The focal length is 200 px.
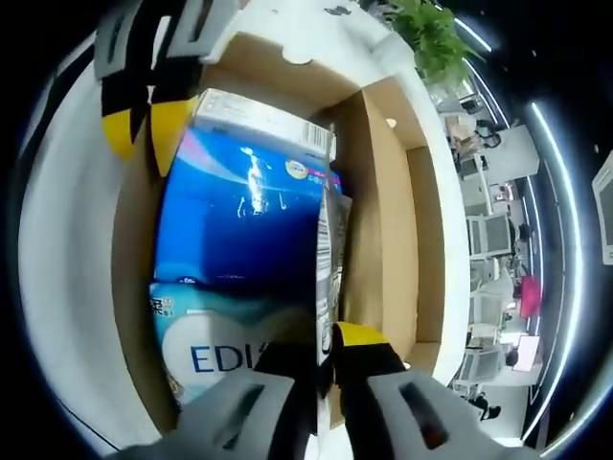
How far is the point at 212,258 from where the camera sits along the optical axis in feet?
0.337

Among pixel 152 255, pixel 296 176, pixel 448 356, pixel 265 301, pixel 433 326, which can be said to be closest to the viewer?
pixel 152 255

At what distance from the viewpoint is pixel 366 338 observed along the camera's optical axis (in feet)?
0.272

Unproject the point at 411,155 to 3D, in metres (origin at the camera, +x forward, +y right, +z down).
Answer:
(0.277, 0.143, -0.122)

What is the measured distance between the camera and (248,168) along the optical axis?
0.398 feet

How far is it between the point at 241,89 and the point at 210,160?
0.099 m

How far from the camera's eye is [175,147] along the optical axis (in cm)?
8.3

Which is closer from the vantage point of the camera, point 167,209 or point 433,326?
point 167,209

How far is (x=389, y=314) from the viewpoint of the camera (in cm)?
14.3

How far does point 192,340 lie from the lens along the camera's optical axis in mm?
83

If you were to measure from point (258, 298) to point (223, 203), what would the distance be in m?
0.062

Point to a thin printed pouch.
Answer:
(329, 254)

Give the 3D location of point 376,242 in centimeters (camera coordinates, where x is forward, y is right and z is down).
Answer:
(14.3, 4.1, 0.7)

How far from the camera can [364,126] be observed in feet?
0.529

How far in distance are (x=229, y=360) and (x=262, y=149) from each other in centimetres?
14.0

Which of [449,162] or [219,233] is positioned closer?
[219,233]

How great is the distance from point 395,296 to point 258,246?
11.9 cm

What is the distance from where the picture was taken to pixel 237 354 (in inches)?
3.77
